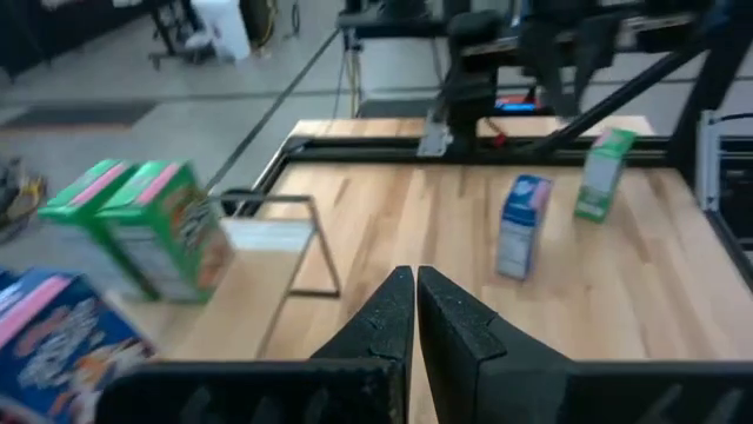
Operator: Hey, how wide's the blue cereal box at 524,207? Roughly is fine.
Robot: 45 millimeters.
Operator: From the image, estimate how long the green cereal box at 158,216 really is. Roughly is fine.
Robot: 123 millimeters.
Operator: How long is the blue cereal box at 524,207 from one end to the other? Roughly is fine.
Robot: 136 millimeters.
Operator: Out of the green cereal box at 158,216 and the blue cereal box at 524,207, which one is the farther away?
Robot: The blue cereal box.
